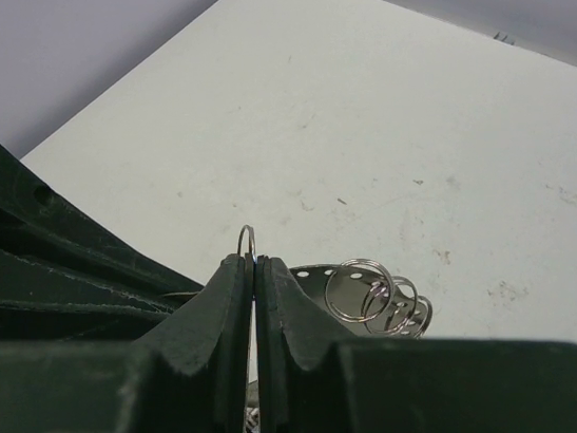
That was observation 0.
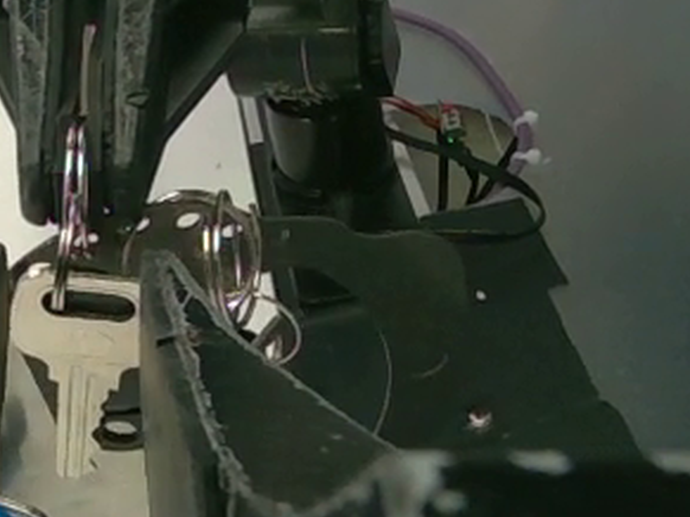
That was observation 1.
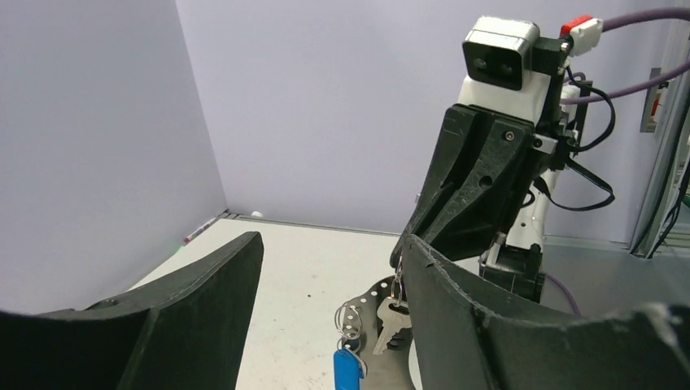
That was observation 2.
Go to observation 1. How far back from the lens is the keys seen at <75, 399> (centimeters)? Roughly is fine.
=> about 16 centimeters
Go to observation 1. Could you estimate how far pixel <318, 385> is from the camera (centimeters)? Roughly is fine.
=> about 50 centimeters
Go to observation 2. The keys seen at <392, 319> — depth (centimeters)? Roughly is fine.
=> about 23 centimeters
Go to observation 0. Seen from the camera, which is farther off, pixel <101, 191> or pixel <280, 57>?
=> pixel <280, 57>
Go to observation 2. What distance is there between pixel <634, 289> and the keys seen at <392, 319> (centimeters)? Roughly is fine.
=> about 61 centimeters
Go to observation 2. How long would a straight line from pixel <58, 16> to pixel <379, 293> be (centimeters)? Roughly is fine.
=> about 76 centimeters
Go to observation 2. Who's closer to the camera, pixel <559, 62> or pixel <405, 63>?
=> pixel <559, 62>
